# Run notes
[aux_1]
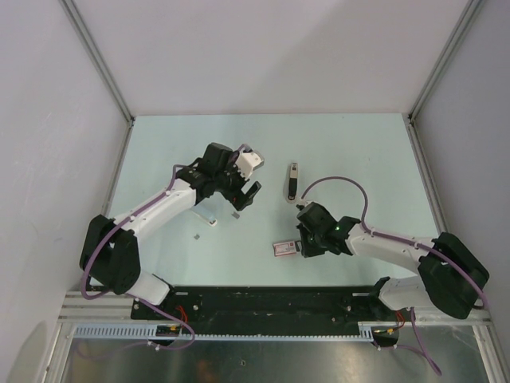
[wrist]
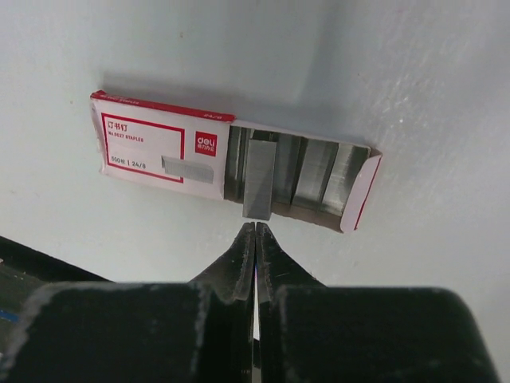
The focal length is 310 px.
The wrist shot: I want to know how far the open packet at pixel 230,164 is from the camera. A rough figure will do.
14 centimetres
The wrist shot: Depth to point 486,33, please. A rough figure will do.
11 centimetres
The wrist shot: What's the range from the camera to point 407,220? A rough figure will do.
14 centimetres
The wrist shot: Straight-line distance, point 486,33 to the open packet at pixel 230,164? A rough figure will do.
10 centimetres
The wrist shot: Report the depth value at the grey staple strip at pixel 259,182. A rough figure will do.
14 centimetres
